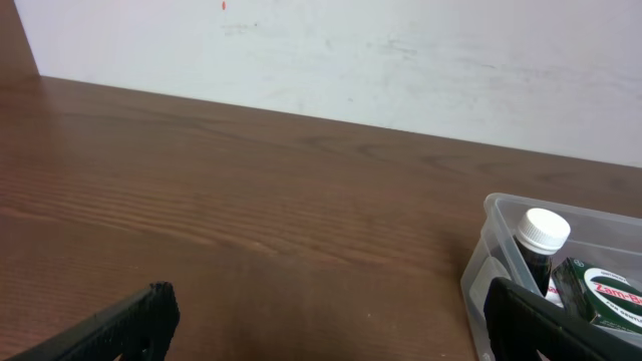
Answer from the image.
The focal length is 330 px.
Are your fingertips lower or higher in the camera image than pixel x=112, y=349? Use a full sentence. The fingertips are higher in the camera image.
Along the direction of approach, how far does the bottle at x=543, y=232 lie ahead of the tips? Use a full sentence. The forward distance from the fingertips along the approach axis to the bottle at x=543, y=232 is 11.8 cm.
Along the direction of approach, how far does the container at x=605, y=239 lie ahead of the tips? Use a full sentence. The forward distance from the fingertips along the approach axis to the container at x=605, y=239 is 16.9 cm.
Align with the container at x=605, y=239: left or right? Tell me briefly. Measured against the claw, the container at x=605, y=239 lies right.
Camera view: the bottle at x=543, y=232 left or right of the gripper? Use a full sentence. Aligning the TCP with the bottle at x=543, y=232 requires a shift to the right.
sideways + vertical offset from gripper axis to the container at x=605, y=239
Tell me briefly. Go 25.4 cm to the right and 10.3 cm down.
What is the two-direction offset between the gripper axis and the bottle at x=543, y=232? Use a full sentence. The gripper should go 15.5 cm to the right and 6.0 cm down.
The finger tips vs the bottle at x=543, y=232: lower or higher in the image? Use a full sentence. In the image, the finger tips appear lower than the bottle at x=543, y=232.
